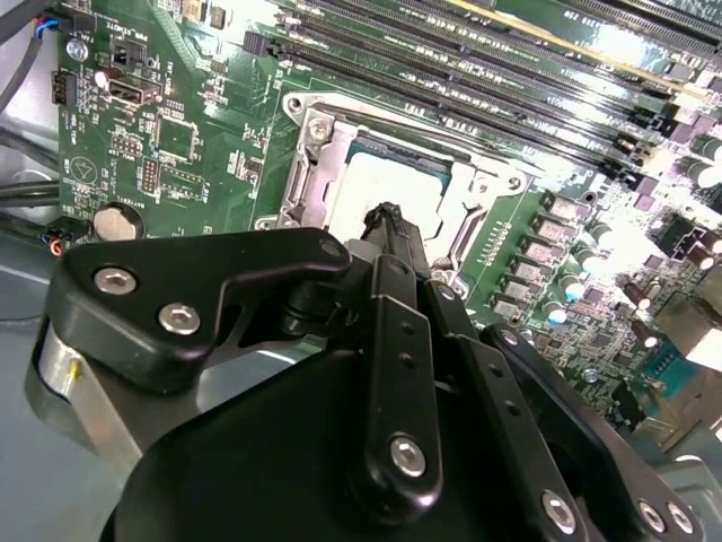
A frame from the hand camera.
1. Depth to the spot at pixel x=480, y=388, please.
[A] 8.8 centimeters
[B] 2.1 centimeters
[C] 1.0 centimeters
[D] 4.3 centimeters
A
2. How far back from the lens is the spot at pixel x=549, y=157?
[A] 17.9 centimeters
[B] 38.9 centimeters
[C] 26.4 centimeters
A
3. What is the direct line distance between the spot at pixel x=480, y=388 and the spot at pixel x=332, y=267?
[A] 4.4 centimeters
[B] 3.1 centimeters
A
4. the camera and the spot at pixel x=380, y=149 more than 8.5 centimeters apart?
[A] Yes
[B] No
A
